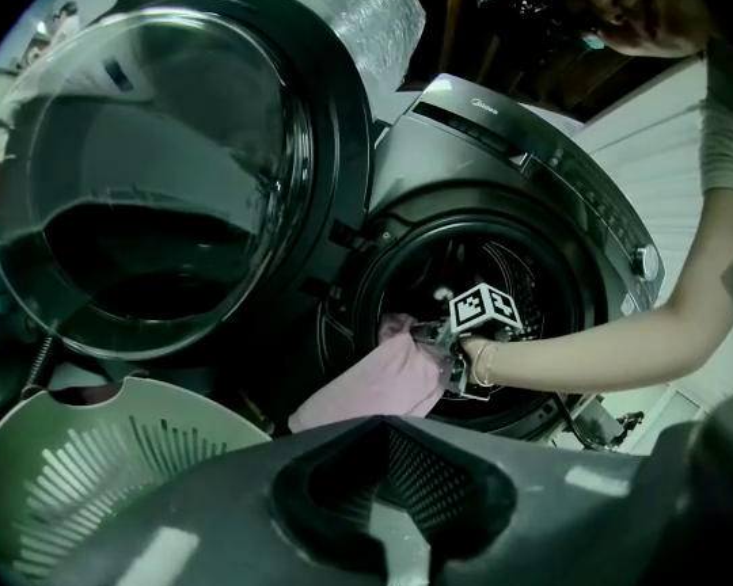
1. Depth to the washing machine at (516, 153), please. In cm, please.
23.2
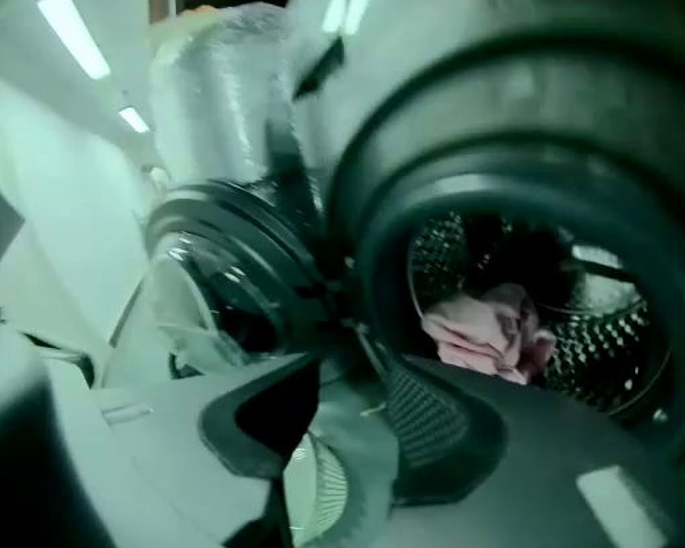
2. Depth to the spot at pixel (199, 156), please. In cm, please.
34.8
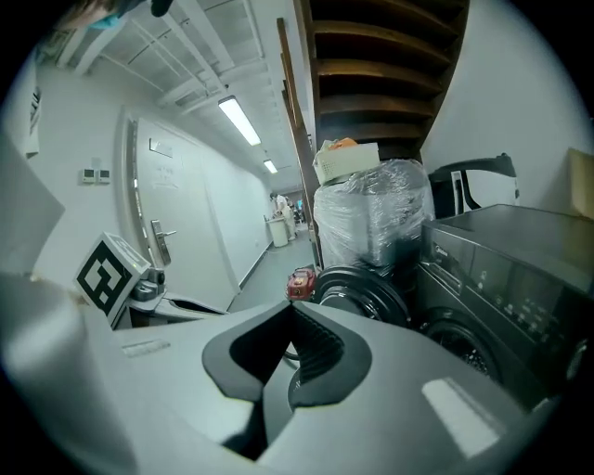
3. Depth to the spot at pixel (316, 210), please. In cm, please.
92.0
